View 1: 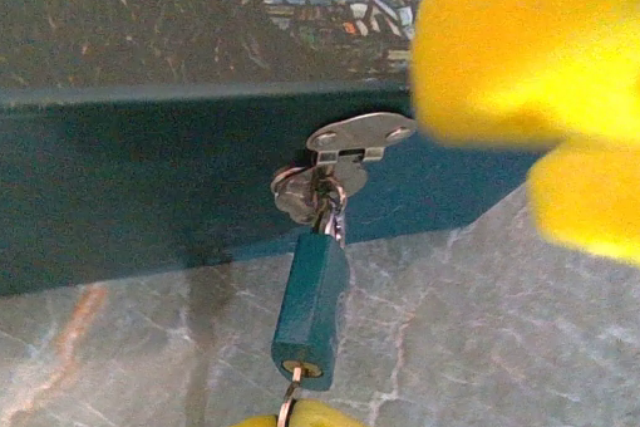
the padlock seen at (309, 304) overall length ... 3.8 cm
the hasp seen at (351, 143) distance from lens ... 9.2 cm
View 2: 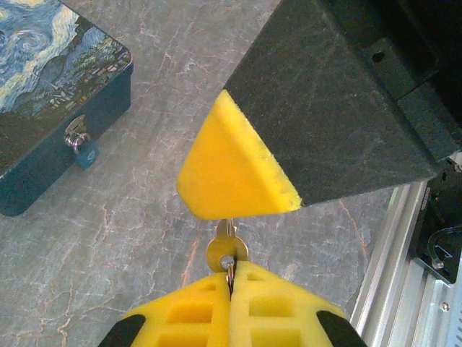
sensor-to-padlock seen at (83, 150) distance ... 26.4 cm
